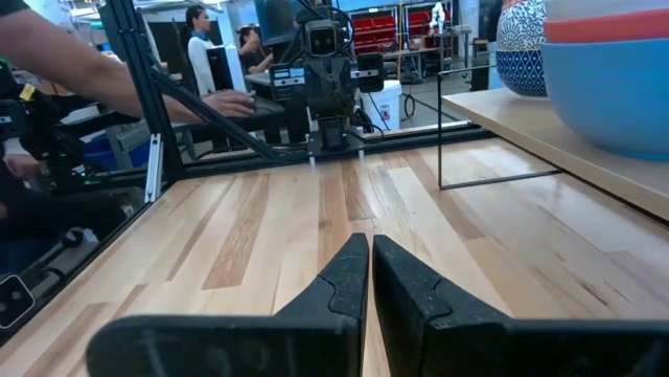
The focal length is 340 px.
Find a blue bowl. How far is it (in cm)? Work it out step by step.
Position in the image: (518, 63)
Edge pixels: (521, 51), (521, 94)
Apparent size = 94 - 51 = 43 px
True size ≈ 4.9 cm
Depth = focal length * true size / apparent size = 340 * 4.9 / 43 = 38.7 cm
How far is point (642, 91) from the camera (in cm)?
17.7
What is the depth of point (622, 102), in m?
0.187
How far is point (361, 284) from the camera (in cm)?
7.1
